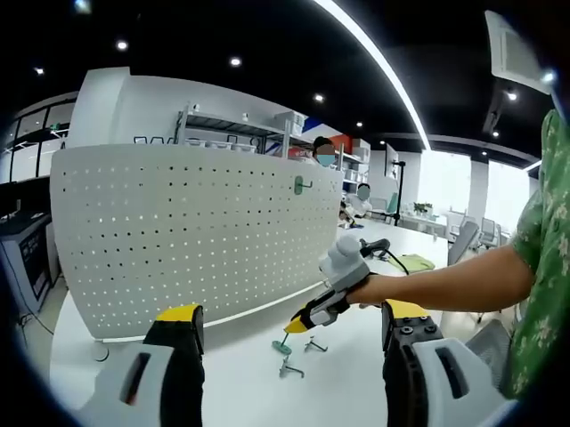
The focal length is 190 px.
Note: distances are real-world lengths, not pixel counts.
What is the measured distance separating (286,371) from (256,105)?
3420mm

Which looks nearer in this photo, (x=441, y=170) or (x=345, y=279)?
(x=345, y=279)

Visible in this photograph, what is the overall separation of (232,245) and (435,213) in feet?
19.149

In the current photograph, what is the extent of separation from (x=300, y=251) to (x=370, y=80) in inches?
126.08

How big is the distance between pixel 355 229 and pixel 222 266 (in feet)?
4.373

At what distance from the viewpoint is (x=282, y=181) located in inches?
16.07

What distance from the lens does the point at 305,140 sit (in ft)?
9.695

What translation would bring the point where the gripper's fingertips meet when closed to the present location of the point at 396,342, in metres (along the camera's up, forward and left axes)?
(-0.006, -0.063, -0.051)

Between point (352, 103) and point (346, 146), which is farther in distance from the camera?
point (346, 146)

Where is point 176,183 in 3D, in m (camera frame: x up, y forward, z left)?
(0.056, 0.263, 0.182)

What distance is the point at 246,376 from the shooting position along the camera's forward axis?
0.768 feet

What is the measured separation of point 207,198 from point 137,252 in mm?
158

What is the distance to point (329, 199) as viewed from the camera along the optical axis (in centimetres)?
53.5

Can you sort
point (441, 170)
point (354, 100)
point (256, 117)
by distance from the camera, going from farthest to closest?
point (441, 170)
point (354, 100)
point (256, 117)

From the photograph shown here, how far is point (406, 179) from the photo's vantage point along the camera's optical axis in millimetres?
4902

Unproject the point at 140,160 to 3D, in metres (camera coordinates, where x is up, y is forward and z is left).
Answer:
(0.088, 0.211, 0.228)

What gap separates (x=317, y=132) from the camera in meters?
3.948

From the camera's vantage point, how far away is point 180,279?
29.4 centimetres

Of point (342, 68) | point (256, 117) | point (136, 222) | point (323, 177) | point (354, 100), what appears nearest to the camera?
point (136, 222)

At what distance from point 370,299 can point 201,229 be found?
0.997 ft

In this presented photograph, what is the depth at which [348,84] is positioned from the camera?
258.0cm

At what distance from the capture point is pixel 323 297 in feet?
1.075

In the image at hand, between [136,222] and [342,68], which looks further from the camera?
[342,68]

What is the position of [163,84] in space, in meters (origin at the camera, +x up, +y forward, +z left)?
(1.873, 1.686, 1.771)

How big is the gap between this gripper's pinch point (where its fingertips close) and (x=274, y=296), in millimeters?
382

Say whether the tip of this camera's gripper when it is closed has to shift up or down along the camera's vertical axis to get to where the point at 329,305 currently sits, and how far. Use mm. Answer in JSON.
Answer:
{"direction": "down", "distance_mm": 86}

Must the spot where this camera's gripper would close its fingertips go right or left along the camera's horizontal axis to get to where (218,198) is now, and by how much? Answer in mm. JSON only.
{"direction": "left", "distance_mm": 124}
